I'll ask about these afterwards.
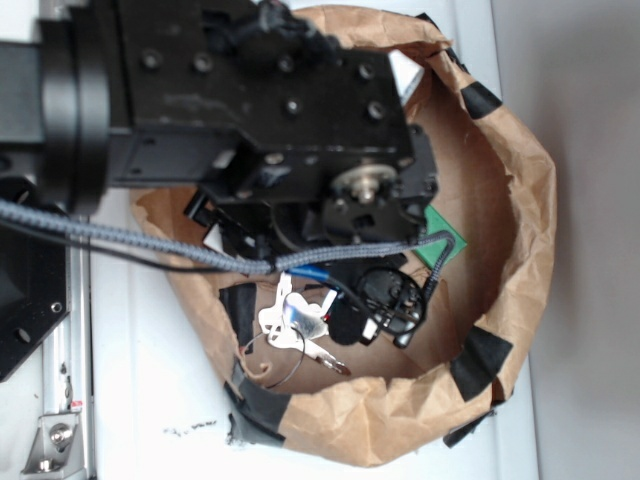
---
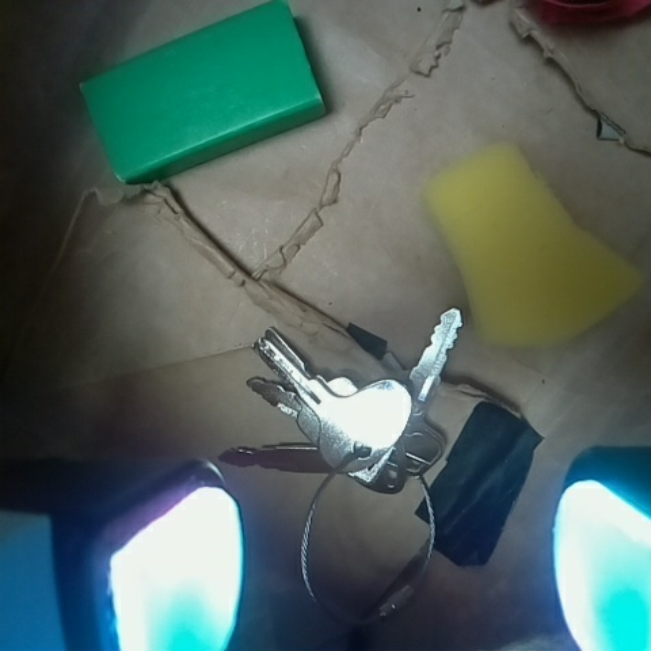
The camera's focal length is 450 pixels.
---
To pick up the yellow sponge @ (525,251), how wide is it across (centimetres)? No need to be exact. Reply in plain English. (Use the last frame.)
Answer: Something like 3 centimetres.
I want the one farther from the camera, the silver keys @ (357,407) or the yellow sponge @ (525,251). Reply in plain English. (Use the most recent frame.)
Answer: The silver keys is deeper.
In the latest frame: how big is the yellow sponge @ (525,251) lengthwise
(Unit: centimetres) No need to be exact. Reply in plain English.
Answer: It's 6 centimetres long.
